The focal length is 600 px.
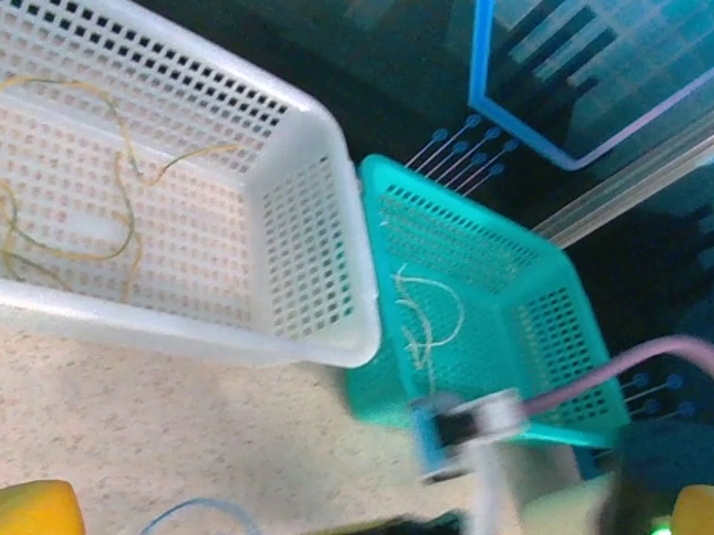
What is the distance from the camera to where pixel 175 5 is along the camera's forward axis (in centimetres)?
55.7

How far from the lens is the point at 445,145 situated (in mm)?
751

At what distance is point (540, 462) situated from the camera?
2.207ft

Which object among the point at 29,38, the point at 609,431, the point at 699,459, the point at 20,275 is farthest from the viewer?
the point at 609,431

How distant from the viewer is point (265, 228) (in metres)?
0.548

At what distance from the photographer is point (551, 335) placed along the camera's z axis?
72.5 centimetres

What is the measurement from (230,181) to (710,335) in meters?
0.587

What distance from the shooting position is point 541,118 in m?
0.731

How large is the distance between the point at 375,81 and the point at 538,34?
7.02 inches

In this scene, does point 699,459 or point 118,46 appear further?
point 118,46

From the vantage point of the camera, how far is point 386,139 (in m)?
0.732

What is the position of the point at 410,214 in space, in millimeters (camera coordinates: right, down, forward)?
(56, -55, 627)

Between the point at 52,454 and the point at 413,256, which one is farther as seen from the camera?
the point at 413,256

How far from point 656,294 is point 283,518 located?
58.4 cm

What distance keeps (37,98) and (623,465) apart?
1.539 ft

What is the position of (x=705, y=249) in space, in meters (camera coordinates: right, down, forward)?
(0.438, -0.022, 0.737)

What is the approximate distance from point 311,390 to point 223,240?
151 mm

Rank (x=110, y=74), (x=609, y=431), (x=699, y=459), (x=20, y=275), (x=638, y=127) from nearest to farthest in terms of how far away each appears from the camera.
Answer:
(x=699, y=459), (x=20, y=275), (x=110, y=74), (x=609, y=431), (x=638, y=127)

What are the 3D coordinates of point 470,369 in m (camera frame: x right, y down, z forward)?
(0.128, 0.116, 0.669)

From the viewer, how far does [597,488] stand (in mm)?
552

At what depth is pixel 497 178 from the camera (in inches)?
31.98

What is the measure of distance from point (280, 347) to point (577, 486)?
14.88 inches

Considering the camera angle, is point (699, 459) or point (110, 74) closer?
point (699, 459)
